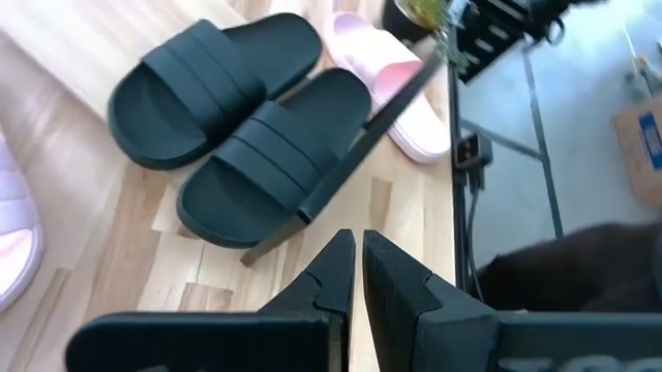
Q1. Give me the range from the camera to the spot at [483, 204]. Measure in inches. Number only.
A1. 68.1

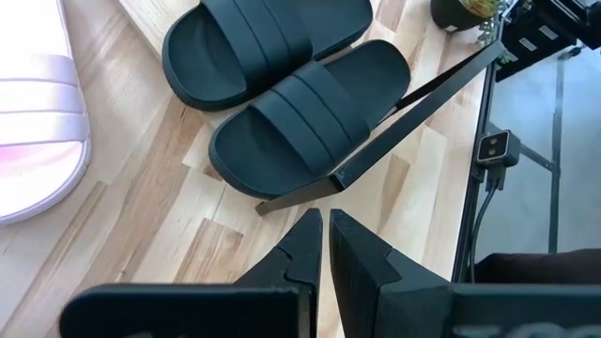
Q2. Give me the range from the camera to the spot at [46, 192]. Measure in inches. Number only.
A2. 9.5

